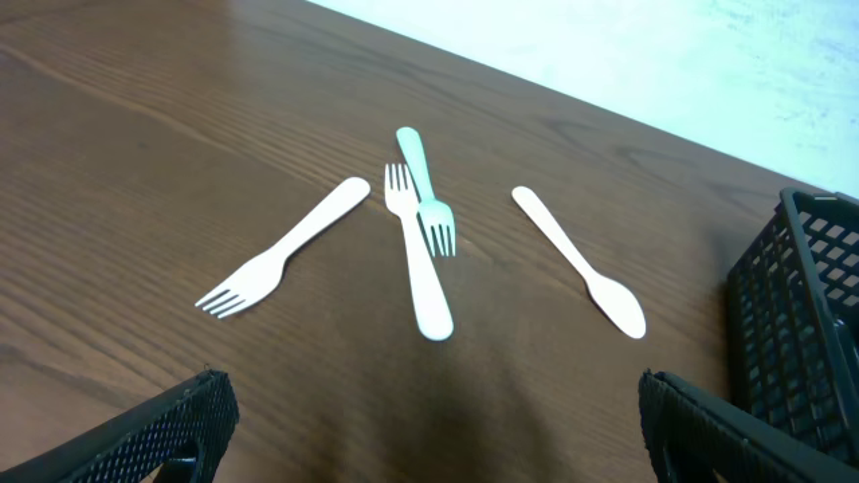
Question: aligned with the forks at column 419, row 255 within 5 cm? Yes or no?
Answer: No

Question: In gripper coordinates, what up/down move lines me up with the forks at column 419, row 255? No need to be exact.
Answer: Down 3 in

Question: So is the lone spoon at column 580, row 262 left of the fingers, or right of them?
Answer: Right

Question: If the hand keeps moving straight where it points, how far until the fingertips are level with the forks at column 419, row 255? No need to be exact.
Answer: 8 in

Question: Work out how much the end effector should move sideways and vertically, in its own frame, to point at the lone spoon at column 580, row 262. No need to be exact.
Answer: Right 5 in / down 4 in

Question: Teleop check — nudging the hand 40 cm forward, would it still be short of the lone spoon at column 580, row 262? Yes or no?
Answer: No

